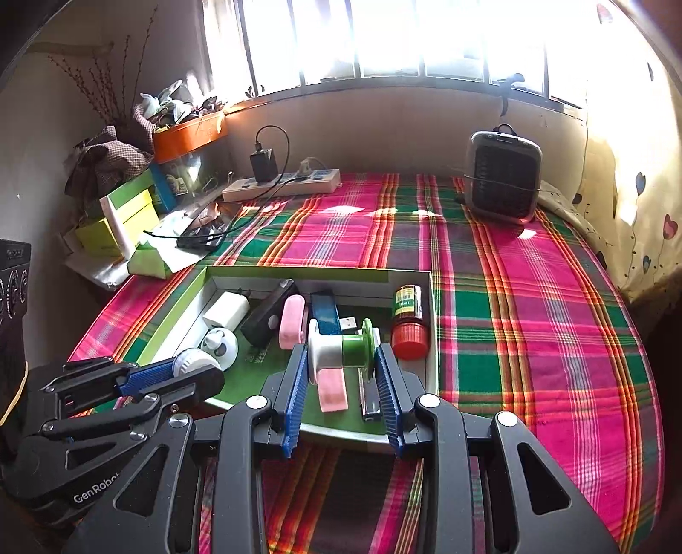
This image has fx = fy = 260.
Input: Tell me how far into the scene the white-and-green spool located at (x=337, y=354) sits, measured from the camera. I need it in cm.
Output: 11.9 centimetres
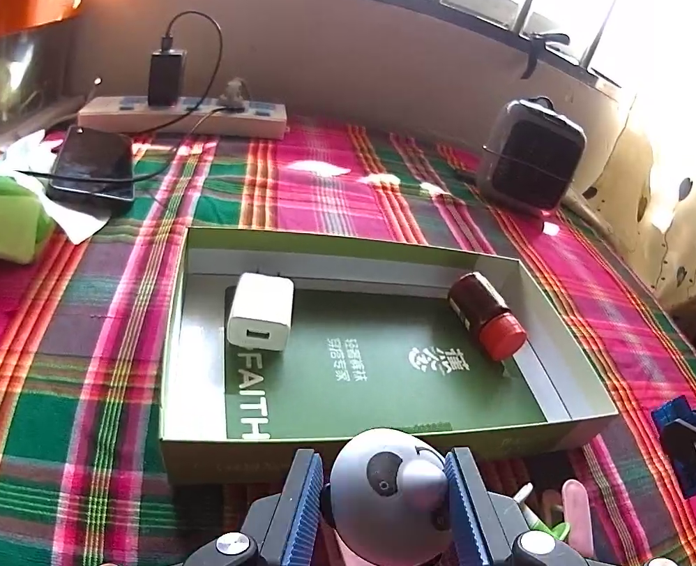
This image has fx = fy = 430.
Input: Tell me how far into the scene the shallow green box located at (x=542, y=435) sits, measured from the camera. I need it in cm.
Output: 19.6 centimetres
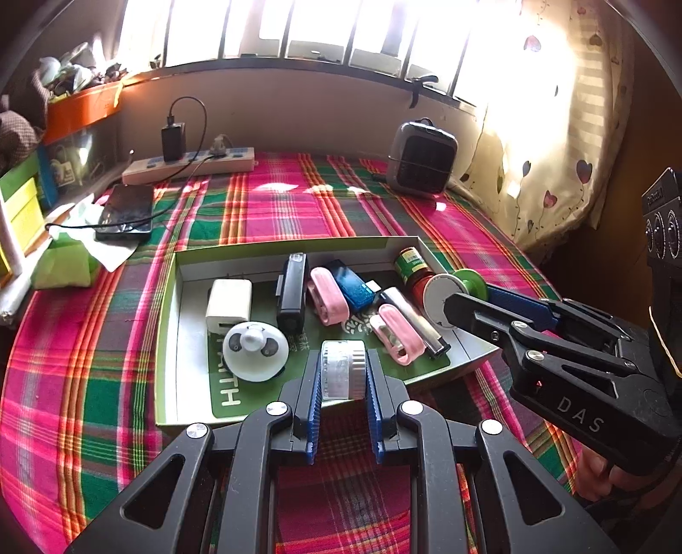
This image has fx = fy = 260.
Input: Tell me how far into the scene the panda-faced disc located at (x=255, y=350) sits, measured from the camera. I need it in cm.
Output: 16.0 centimetres
